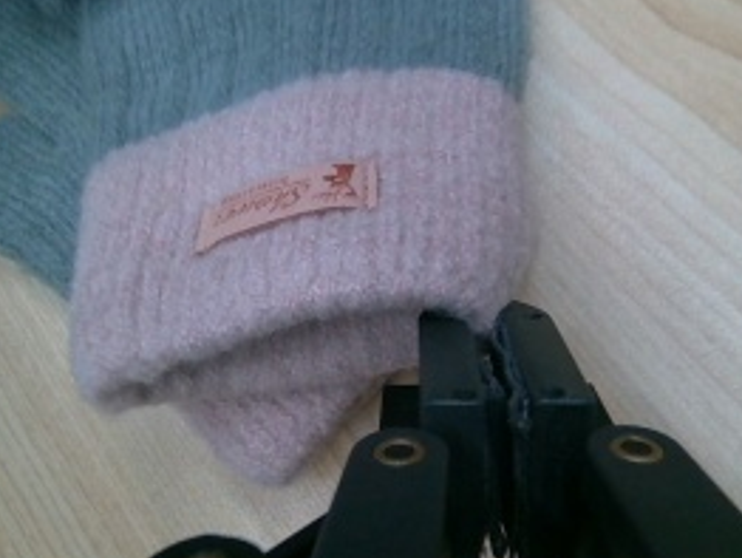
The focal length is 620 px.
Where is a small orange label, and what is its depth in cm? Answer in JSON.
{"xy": [324, 185], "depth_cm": 11.6}
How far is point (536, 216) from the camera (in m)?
0.139
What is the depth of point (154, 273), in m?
0.113
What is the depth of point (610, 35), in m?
0.149
